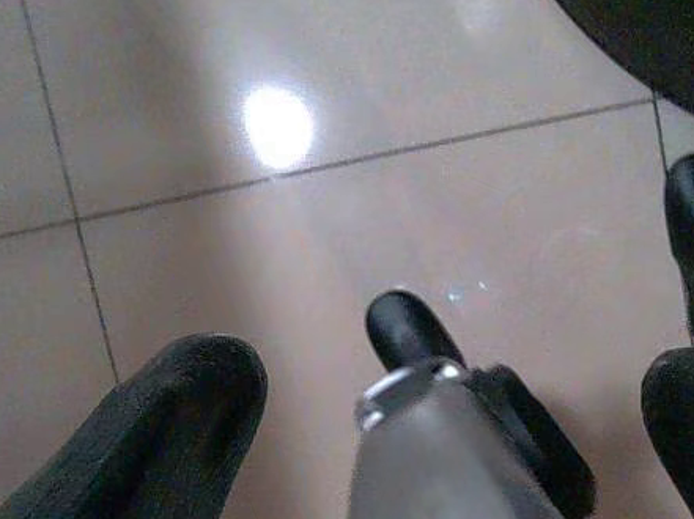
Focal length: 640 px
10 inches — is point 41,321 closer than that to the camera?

No.

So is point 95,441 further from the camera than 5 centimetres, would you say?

Yes.

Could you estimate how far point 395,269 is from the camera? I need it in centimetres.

58.9

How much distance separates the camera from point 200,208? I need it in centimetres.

60.1

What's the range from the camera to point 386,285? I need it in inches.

23.3

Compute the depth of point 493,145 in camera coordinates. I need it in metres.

0.581

